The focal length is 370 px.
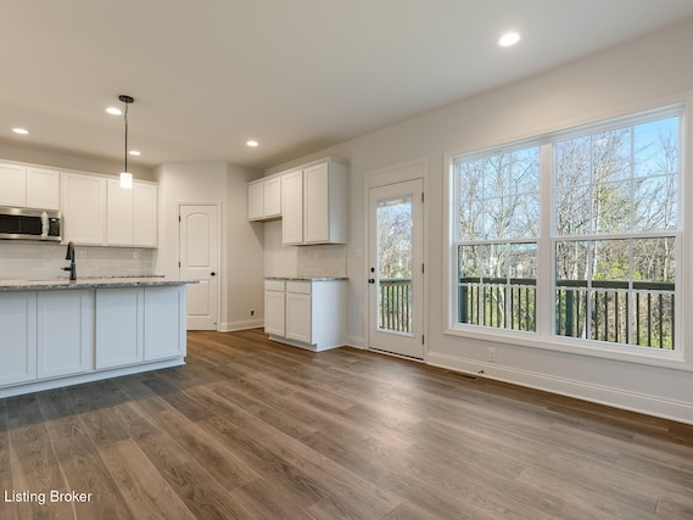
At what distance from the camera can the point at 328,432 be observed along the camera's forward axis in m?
2.39

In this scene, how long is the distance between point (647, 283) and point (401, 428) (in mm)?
2161

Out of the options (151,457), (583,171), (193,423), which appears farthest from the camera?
(583,171)

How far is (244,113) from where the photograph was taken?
4.11m

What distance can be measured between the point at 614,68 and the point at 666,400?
97.0 inches

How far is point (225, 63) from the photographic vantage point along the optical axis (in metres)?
3.07

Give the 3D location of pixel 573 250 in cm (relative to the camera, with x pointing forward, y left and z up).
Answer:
(316, -192, 8)

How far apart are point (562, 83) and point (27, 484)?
445 centimetres

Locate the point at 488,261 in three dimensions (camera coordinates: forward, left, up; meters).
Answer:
(3.68, -1.41, -0.01)

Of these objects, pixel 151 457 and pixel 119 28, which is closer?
pixel 151 457

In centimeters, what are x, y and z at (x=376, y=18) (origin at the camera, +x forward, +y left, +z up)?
(252, -21, 164)

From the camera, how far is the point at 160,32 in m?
2.64

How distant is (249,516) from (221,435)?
847 mm

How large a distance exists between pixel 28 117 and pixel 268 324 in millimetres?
3678

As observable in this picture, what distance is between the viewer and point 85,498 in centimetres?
172

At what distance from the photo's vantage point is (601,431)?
2.41 metres

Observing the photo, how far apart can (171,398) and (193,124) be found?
3085 millimetres

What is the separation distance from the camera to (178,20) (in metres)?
2.51

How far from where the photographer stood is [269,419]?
2591 millimetres

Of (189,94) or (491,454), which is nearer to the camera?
(491,454)

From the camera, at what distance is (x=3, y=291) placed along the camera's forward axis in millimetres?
2954

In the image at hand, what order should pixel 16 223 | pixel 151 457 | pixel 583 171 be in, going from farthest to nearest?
pixel 16 223 > pixel 583 171 > pixel 151 457
